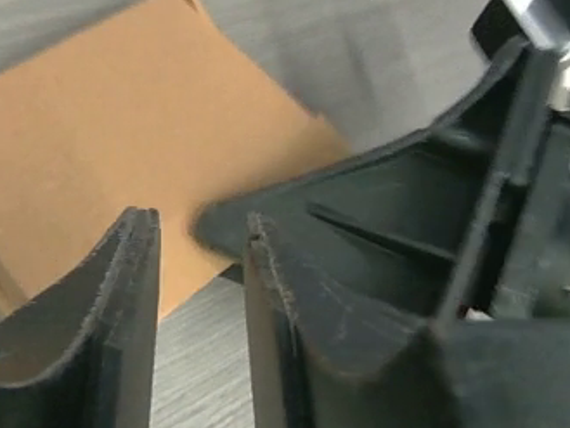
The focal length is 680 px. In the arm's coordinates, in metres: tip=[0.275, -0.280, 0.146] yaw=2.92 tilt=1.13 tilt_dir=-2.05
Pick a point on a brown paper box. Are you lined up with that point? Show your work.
Brown paper box: pixel (146, 113)
Where the gripper would land if lowered straight down: (80, 241)
Gap right in the image ≈ 0.025 m
Gap up in the image ≈ 0.047 m
Image right, in the arm's axes = (cos(yaw), sin(yaw)) = (cos(2.92), sin(2.92)) = (-0.976, 0.220)
Image up, in the arm's axes = (-sin(yaw), cos(yaw)) = (-0.220, -0.976)
Move = gap right × image right + gap up × image up = 0.025 × (-0.976, 0.220) + 0.047 × (-0.220, -0.976) = (-0.035, -0.040) m
New position = tip + move = (0.275, -0.280) + (-0.035, -0.040) = (0.240, -0.320) m
Length of the move = √((-0.035)² + (-0.040)²) = 0.053 m
Lined up (within 0.02 m)? 0.053 ≥ 0.02, so no
